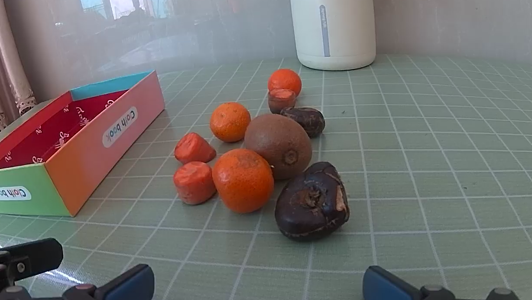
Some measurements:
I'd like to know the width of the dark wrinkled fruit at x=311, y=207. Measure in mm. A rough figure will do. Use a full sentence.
The span of the dark wrinkled fruit at x=311, y=207 from edge to edge is 45 mm.

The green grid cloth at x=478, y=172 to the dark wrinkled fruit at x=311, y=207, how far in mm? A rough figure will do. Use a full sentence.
As the crow flies, the green grid cloth at x=478, y=172 to the dark wrinkled fruit at x=311, y=207 is 149 mm.

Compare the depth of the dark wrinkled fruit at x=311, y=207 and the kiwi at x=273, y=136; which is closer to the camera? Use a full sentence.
Of the two, the dark wrinkled fruit at x=311, y=207 and the kiwi at x=273, y=136, the one nearest the camera is the dark wrinkled fruit.

